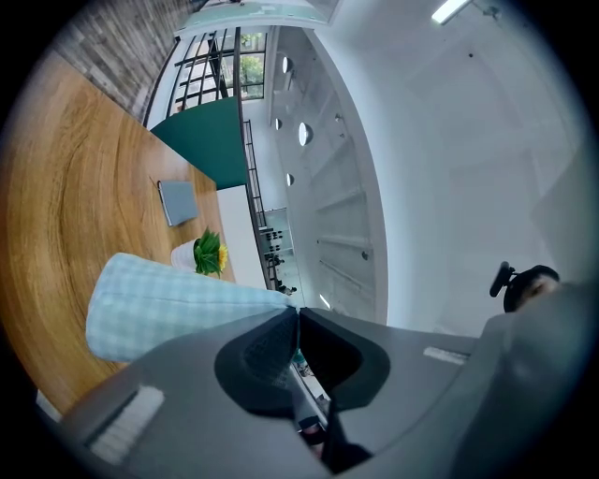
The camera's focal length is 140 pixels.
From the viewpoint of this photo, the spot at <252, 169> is 541.9 cm away.
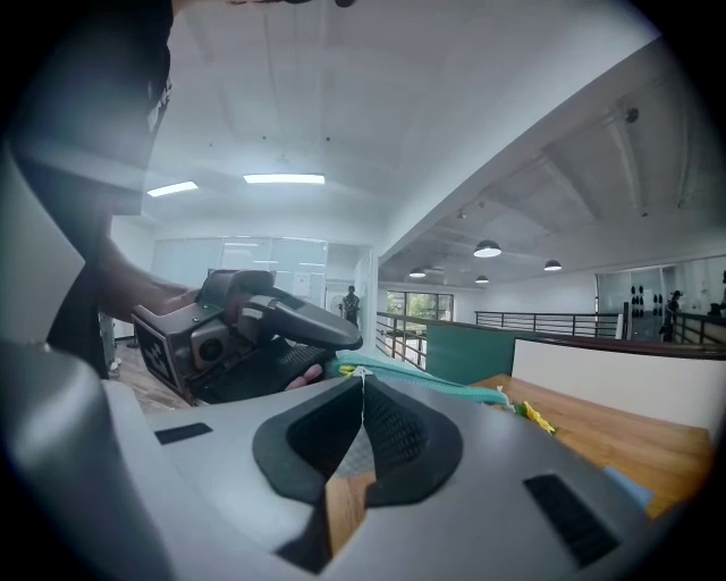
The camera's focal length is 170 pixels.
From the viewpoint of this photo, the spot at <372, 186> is 290.8 cm away.
